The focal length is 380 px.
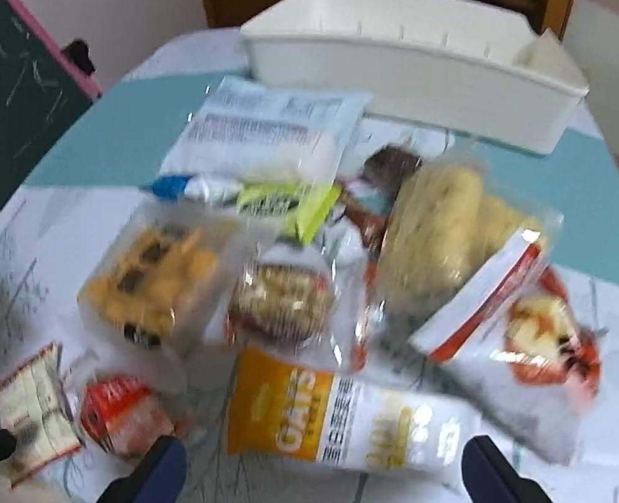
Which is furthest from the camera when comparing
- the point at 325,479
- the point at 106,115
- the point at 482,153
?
the point at 106,115

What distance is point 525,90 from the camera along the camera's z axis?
258 mm

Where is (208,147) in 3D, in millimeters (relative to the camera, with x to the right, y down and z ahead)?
(-75, -80, 271)

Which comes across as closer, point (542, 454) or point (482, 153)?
point (542, 454)

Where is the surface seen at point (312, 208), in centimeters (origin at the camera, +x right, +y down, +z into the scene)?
(0.2, -2.6, 22.6)

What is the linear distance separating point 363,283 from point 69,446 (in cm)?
20.3

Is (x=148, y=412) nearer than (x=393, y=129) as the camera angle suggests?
Yes

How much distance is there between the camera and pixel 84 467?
16.1cm

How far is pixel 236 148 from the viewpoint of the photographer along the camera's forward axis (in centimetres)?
26.3

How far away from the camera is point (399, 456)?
0.483 ft

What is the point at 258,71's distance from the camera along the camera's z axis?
33.2 cm

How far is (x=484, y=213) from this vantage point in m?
0.18

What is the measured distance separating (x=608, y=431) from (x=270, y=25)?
1.488 feet

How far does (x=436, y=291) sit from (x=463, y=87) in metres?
0.21

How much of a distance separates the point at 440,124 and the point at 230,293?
249 millimetres

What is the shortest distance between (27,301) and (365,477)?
28.0 cm

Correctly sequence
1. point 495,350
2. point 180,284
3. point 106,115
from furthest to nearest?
point 106,115, point 180,284, point 495,350

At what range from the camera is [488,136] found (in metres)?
0.31

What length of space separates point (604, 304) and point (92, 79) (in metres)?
0.95

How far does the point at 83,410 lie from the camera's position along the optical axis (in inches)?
6.29

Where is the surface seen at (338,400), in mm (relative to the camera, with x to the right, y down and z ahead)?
(13, 64, 154)

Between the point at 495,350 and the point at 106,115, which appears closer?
the point at 495,350

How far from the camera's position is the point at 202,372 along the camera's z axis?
186mm
